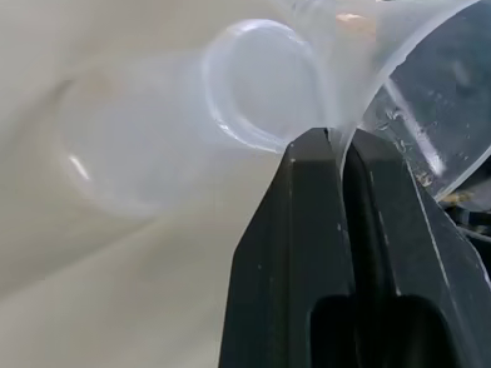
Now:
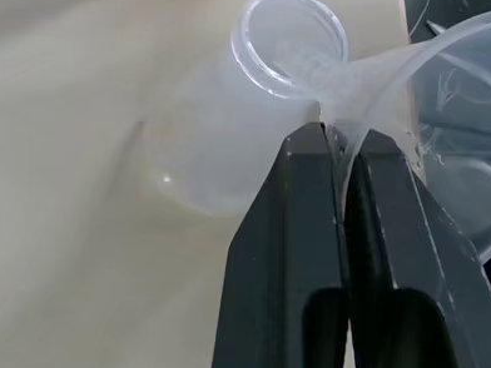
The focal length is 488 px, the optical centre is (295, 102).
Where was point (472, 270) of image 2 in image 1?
on the gripper
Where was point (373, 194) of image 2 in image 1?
on the gripper
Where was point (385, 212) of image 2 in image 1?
on the gripper
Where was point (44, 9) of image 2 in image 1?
out of view
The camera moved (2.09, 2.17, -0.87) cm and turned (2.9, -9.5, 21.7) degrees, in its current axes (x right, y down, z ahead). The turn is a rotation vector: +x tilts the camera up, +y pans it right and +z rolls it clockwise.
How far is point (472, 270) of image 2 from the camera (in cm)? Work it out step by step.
Same point in image 1: it moves with the camera, so can't triangulate
Depth: about 6.1 cm
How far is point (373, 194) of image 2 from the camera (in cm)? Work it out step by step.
Same point in image 1: it moves with the camera, so can't triangulate
Depth: about 6.8 cm
